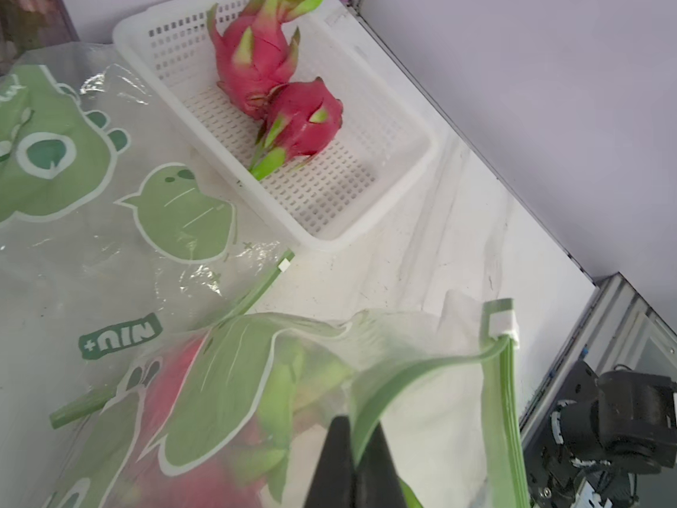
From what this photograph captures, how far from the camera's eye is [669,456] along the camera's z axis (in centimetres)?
40.1

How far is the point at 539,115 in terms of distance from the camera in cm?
65.6

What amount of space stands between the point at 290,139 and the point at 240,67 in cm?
10.7

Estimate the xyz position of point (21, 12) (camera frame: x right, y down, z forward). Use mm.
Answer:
(-292, -210, 365)

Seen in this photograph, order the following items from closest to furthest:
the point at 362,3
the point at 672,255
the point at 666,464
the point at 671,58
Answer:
the point at 666,464 → the point at 671,58 → the point at 672,255 → the point at 362,3

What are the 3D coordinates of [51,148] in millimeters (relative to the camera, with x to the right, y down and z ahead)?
(-250, -88, 354)

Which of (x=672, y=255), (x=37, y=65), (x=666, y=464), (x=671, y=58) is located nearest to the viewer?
(x=37, y=65)

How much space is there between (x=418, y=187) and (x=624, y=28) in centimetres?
35.4

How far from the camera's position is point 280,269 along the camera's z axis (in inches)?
18.65

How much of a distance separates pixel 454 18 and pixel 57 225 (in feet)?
2.208

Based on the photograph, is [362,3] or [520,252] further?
[362,3]

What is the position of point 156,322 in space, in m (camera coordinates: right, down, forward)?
(-0.161, 0.055, 0.372)

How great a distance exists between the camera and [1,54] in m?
0.395

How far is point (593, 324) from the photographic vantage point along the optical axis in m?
0.633

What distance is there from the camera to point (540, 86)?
2.067ft

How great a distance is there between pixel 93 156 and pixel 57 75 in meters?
0.094

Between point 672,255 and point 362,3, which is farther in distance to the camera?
point 362,3

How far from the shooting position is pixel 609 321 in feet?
2.127

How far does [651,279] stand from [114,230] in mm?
795

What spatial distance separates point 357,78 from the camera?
1.809ft

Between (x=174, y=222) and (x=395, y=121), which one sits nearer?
(x=174, y=222)

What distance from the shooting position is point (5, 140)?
0.347m

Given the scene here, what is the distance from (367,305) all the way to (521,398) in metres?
0.242
